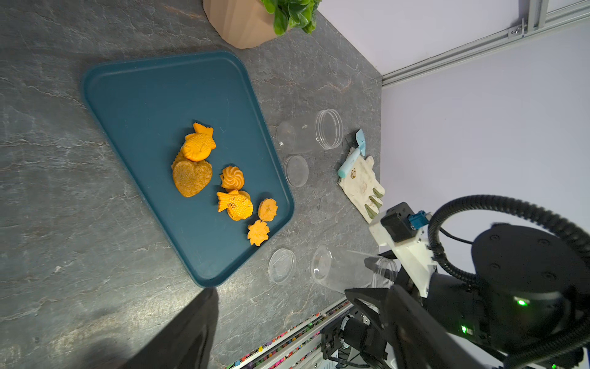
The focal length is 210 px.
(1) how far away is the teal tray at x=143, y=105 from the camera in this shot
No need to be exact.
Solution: 26 cm
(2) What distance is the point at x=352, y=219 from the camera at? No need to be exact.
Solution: 61 cm
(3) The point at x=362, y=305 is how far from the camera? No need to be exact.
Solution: 26 cm
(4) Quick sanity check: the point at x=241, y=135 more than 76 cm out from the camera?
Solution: no
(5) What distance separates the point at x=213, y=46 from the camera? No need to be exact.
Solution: 33 cm
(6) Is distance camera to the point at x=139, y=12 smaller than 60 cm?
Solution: yes
